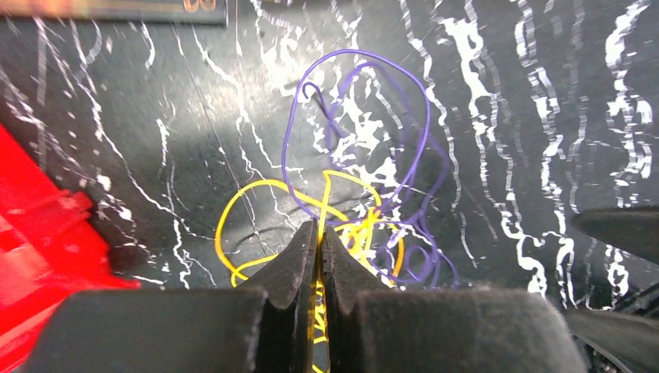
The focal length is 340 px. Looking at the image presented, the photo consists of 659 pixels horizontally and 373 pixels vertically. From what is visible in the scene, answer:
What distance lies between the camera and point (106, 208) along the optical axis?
199 mm

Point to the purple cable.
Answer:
(423, 132)

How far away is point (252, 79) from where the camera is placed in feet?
0.69

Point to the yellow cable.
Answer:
(220,226)

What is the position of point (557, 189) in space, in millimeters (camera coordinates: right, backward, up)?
(213, -302, 0)

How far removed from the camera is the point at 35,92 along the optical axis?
17.9cm

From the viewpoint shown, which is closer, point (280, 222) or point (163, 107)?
point (163, 107)

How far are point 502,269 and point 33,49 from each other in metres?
0.37

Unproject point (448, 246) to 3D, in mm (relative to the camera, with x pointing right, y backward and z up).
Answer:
(103, -277, -47)

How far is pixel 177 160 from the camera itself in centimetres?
20.6

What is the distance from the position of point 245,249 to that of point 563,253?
11.75 inches

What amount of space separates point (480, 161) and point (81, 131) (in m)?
0.28

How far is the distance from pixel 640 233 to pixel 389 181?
14.7 centimetres

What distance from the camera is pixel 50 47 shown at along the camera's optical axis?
0.18 m

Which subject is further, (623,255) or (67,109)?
(623,255)

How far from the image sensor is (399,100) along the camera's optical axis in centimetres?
24.3

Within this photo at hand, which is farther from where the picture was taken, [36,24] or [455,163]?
[455,163]

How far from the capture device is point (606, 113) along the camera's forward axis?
0.30 meters

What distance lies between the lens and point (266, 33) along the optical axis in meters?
0.21
